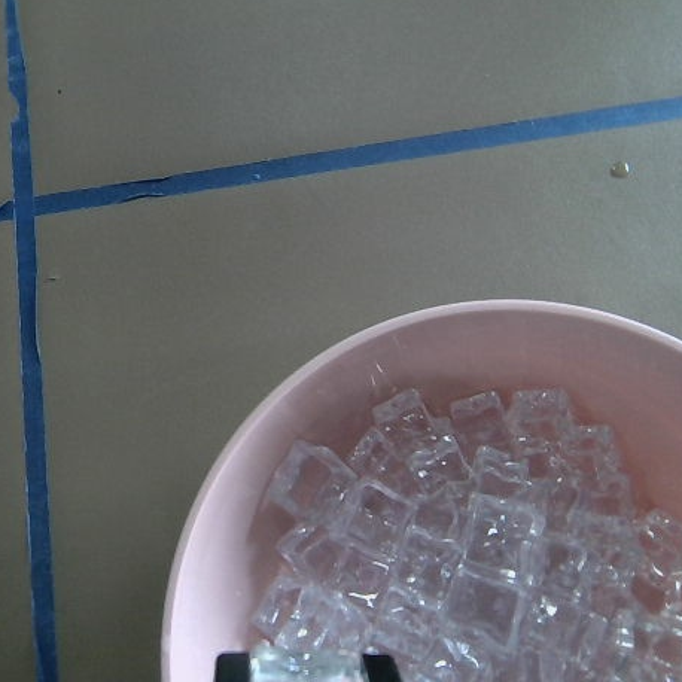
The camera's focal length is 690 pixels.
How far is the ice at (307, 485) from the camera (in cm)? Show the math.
Real span ≈ 2.8 cm
Opposite edges: (290, 513), (331, 450)
Apparent span = sqrt((331 - 290)^2 + (513 - 450)^2) = 75 px
Distance from the camera = focal length * real span / apparent span = 690 * 2.8 / 75 = 25.8 cm
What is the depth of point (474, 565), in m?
0.243
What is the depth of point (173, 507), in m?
0.304
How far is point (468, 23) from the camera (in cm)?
33.1
